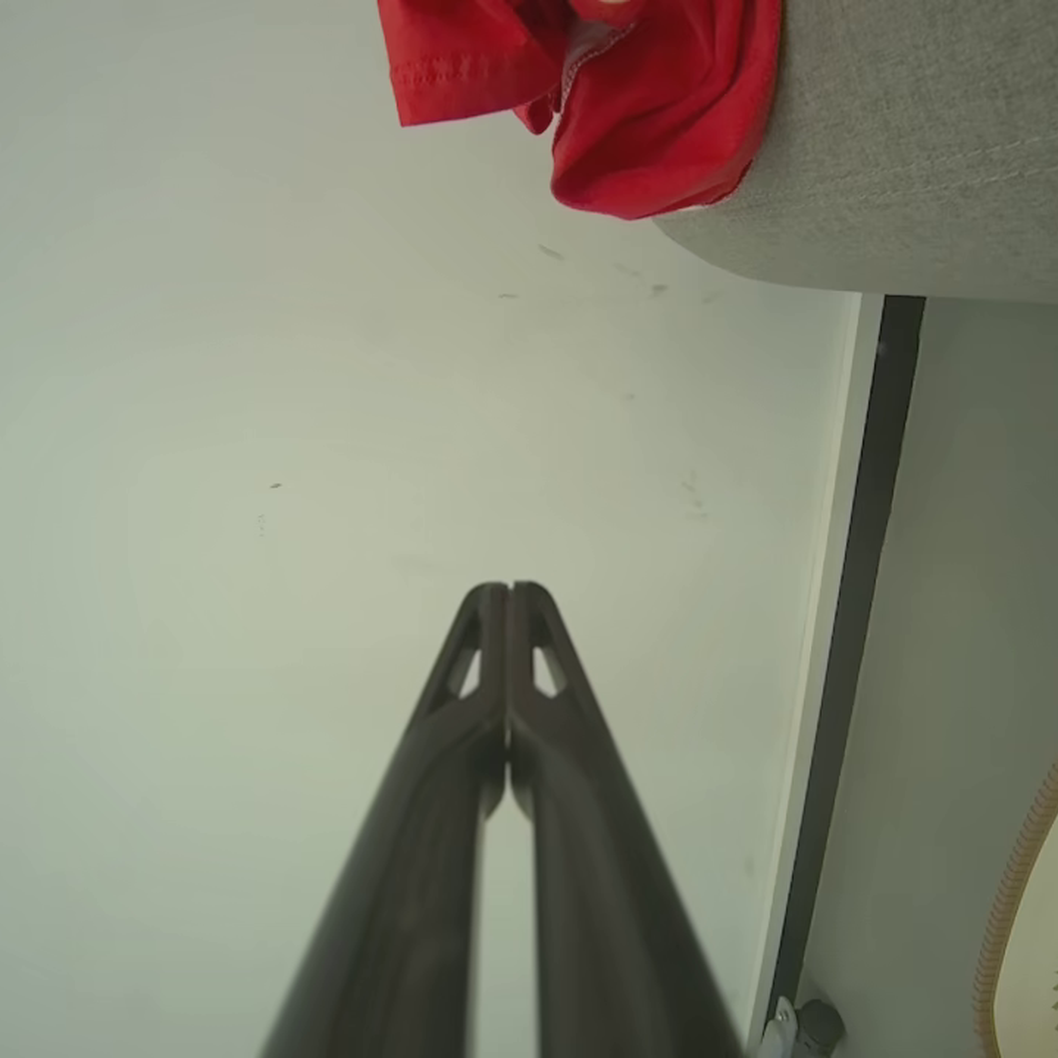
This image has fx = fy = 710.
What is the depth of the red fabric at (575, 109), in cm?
23.5
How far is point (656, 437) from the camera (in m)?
0.646
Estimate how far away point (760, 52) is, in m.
0.224
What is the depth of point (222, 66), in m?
0.488
